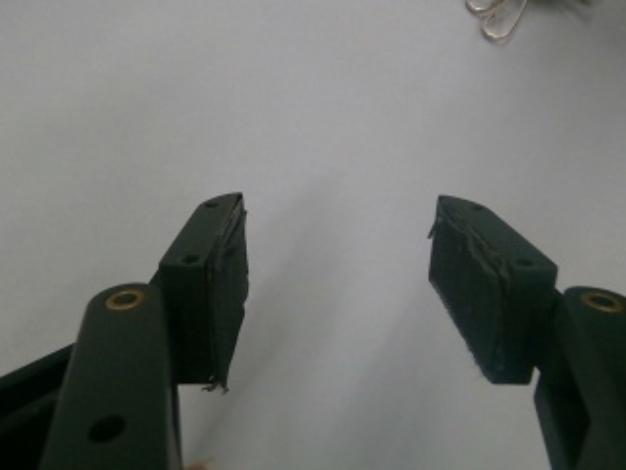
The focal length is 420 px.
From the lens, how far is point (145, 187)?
0.146m

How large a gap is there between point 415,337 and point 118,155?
0.121 meters

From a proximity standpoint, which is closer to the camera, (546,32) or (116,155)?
(116,155)

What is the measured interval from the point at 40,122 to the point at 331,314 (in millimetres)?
121

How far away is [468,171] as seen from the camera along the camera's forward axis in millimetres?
174

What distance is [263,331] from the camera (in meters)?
0.137

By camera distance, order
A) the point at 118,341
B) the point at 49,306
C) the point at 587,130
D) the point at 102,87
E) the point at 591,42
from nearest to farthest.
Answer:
1. the point at 118,341
2. the point at 49,306
3. the point at 102,87
4. the point at 587,130
5. the point at 591,42

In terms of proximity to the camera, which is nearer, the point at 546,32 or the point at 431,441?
the point at 431,441

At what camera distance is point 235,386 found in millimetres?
130

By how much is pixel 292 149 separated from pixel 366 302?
6.3cm

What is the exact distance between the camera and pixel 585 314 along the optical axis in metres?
0.069

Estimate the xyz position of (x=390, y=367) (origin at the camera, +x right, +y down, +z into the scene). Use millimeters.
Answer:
(26, 44, 141)

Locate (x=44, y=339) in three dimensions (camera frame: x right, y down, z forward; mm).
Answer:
(-80, 31, 124)

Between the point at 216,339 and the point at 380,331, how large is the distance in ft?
0.256

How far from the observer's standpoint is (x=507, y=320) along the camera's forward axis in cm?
7.7

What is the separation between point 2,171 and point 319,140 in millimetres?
110

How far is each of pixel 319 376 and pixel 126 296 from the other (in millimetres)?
78

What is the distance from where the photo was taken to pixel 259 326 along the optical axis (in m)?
0.138

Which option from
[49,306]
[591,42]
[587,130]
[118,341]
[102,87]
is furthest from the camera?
[591,42]

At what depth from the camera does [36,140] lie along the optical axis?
143 millimetres

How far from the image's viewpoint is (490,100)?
189 millimetres

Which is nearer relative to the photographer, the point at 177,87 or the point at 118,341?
the point at 118,341

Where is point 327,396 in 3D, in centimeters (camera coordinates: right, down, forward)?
(0.5, 5.1, 13.4)
